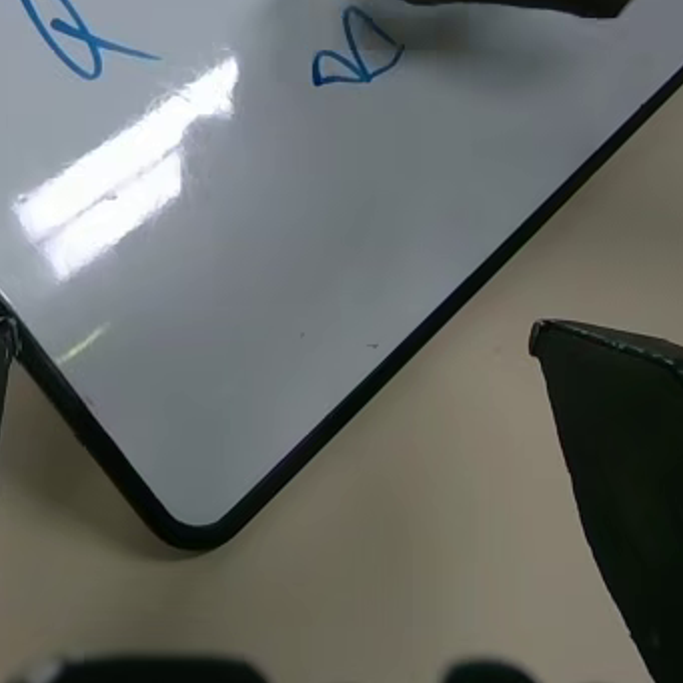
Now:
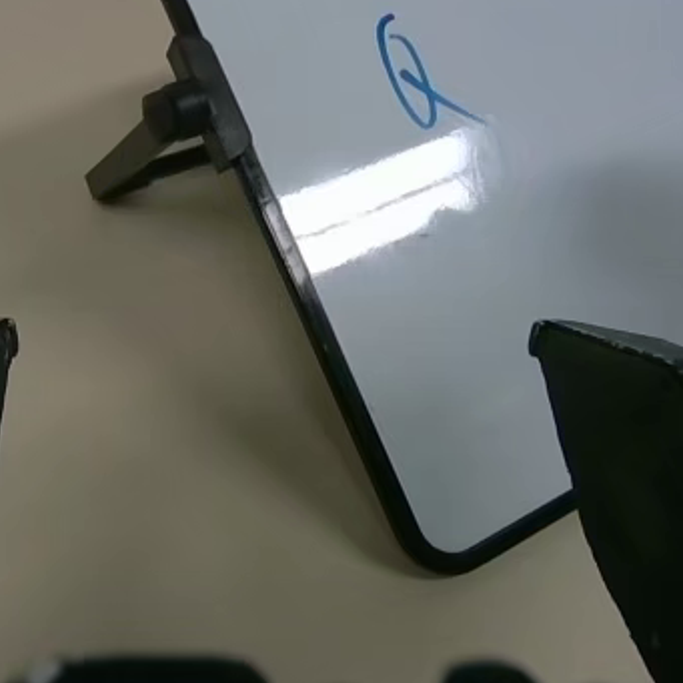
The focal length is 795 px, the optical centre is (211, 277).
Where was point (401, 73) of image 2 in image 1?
[52, 23]
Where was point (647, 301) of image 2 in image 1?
[365, 210]
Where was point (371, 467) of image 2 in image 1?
[99, 461]
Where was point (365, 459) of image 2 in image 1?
[91, 455]
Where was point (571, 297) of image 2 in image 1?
[285, 225]
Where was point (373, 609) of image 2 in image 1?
[135, 605]
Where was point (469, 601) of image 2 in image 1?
[234, 567]
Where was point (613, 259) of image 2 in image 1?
[322, 175]
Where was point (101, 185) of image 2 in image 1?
out of view
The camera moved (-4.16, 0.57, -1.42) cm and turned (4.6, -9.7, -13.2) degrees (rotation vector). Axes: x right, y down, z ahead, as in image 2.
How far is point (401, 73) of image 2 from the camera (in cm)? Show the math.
Match in image 1: (52, 23)
Lens distortion: small
With the camera's turn undone = (52, 23) rotated by (-4.6, 9.7, 13.2) degrees = (242, 81)
Disparity in x = 242 - 401 = -159 px
Pixels from centre = 242 - 211 = 31 px
Depth = (focal length * move right - pixels from centre * move ahead) / disparity = (795 * (-4.16) - 31 * (-1.42)) / (-159) = (-3307.2 - (-44.02)) / (-159) = -3263.18 / (-159) = 20.5 cm
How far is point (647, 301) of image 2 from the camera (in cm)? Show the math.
Match in image 1: (365, 210)
Lens distortion: small
With the camera's turn undone = (365, 210) rotated by (-4.6, 9.7, 13.2) degrees = (514, 326)
Disparity in x = 514 - 647 = -133 px
Pixels from centre = 514 - 211 = 303 px
Depth = (focal length * move right - pixels from centre * move ahead) / disparity = (795 * (-4.16) - 303 * (-1.42)) / (-133) = (-3307.2 - (-430.26)) / (-133) = -2876.94 / (-133) = 21.6 cm
